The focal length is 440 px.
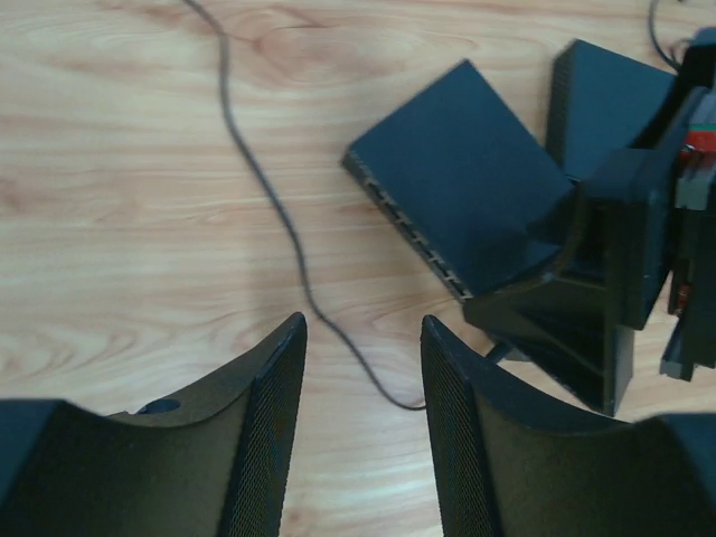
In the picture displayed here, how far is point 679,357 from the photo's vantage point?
0.155 metres

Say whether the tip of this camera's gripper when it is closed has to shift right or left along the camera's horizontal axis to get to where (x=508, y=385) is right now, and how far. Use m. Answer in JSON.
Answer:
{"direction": "right", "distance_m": 0.031}

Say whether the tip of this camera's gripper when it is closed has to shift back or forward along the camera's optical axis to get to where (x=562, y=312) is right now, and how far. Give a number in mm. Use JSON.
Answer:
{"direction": "forward", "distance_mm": 18}

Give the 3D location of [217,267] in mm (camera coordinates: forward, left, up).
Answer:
(237, 80, 2)

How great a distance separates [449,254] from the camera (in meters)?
0.241

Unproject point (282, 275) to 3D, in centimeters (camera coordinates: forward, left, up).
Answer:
(24.4, 4.6, -0.2)

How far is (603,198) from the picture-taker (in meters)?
0.110

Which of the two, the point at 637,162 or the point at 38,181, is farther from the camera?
the point at 38,181

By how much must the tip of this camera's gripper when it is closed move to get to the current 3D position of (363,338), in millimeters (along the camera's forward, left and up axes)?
(100, 0, -18)

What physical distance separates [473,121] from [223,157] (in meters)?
0.148

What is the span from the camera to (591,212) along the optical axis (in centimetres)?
11.7

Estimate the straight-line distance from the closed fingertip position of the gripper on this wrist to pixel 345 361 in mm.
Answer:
101

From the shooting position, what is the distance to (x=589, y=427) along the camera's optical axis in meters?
0.063

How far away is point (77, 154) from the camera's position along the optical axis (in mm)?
229

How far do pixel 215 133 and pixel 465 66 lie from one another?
0.155 m

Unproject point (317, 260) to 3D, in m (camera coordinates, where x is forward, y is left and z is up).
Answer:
(0.250, 0.028, 0.007)

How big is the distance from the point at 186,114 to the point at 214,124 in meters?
0.016

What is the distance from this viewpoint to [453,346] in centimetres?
11.6

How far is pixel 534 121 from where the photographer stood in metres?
0.301

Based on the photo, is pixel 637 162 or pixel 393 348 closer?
pixel 637 162

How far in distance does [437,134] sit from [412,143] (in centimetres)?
1.7

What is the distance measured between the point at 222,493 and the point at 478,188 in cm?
22.1

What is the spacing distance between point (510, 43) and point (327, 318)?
0.234m

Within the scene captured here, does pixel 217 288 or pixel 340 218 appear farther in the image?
pixel 340 218

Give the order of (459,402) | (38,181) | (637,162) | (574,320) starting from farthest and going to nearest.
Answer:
(38,181) → (574,320) → (637,162) → (459,402)

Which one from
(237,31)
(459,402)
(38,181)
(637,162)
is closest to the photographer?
(459,402)

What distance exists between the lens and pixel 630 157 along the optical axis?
11.6cm
